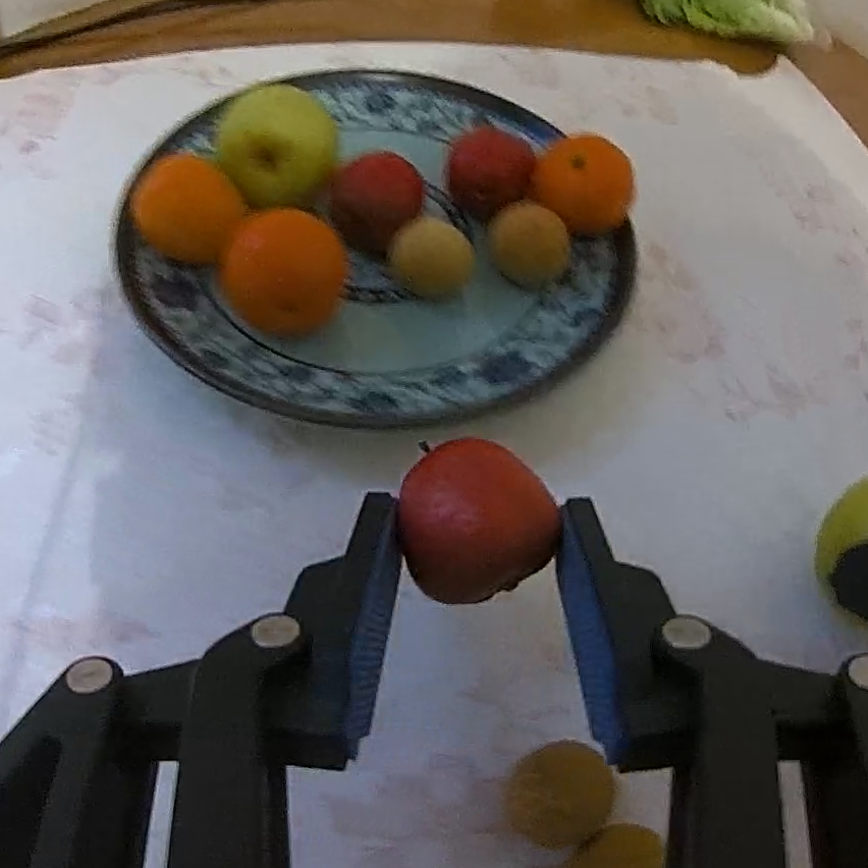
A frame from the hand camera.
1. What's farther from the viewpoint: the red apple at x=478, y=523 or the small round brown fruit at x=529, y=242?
the small round brown fruit
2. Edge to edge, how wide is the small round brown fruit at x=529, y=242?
roughly 25 mm
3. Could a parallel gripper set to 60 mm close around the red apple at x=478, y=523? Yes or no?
yes
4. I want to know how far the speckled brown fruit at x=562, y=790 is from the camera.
roughly 104 mm
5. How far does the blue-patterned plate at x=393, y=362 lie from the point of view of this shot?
roughly 179 mm
